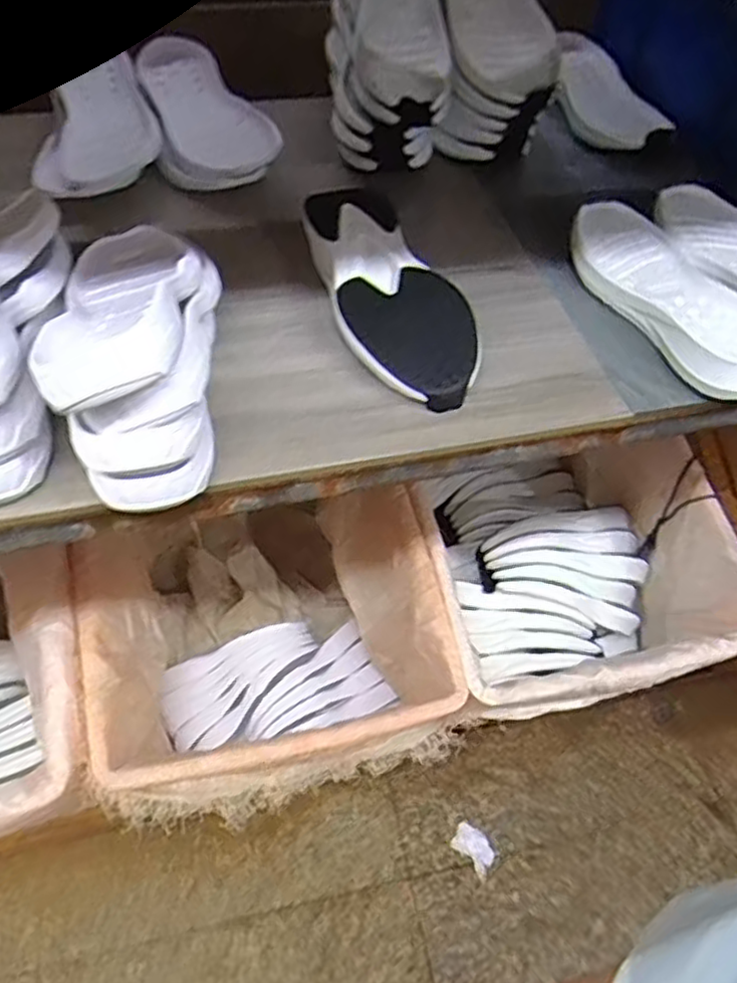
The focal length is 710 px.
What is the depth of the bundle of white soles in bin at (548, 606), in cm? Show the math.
Opposite edges: (461, 617), (647, 561)
True size ~ 33.2 cm
Size in the image = sqrt((647 - 461)**2 + (617 - 561)**2) = 194 px
Distance = focal length * true size / size in the image = 710 * 33.2 / 194 = 121.5 cm
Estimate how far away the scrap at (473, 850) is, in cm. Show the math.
Opposite edges: (456, 826), (492, 866)
True size ~ 9.5 cm
Size in the image = sqrt((492 - 456)**2 + (866 - 826)**2) = 54 px
Distance = focal length * true size / size in the image = 710 * 9.5 / 54 = 124.9 cm
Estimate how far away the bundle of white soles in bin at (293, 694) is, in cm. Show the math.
Opposite edges: (162, 717), (379, 672)
True size ~ 36.5 cm
Size in the image = sqrt((379 - 162)**2 + (717 - 672)**2) = 222 px
Distance = focal length * true size / size in the image = 710 * 36.5 / 222 = 116.7 cm
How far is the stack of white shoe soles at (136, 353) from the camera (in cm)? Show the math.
Opposite edges: (141, 225), (129, 514)
True size ~ 21.8 cm
Size in the image = sqrt((141 - 129)**2 + (514 - 225)**2) = 289 px
Distance = focal length * true size / size in the image = 710 * 21.8 / 289 = 53.6 cm
